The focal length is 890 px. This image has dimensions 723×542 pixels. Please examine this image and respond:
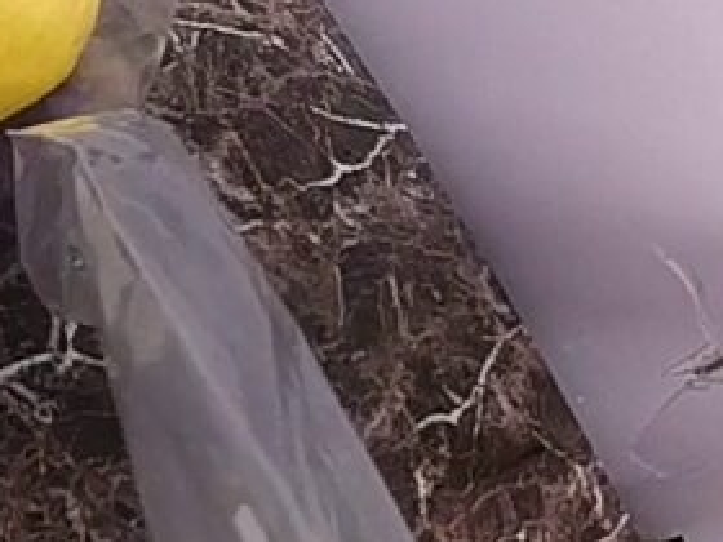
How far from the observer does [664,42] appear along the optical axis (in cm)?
64.3

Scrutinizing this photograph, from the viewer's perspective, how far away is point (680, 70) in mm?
642

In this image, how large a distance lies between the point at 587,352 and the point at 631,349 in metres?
0.038

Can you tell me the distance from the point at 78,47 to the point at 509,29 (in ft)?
1.821

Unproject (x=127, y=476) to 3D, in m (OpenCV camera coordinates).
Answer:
(-0.089, 0.078, 0.323)

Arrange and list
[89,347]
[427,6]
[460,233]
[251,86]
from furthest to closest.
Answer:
[427,6]
[460,233]
[251,86]
[89,347]

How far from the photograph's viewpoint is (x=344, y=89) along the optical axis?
0.630m

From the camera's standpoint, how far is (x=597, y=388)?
723mm

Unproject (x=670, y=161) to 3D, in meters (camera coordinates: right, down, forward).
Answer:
(0.240, -0.087, 0.660)

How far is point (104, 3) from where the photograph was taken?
0.711 ft

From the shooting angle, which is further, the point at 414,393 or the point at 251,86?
the point at 251,86

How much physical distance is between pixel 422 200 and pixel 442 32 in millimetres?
181

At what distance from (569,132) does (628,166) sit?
0.055m

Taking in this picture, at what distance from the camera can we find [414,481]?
18.03 inches

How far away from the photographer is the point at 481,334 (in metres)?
0.601

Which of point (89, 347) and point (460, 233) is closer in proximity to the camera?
point (89, 347)

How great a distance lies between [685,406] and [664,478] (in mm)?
67

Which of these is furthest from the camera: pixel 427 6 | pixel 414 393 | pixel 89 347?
pixel 427 6

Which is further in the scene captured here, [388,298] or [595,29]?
[595,29]

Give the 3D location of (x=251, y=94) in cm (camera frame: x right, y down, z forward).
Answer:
(-6.6, -10.8, 53.1)

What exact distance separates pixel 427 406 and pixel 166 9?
1.048 feet

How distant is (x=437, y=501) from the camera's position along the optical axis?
1.529 ft

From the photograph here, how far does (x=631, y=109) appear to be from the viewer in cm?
66.7
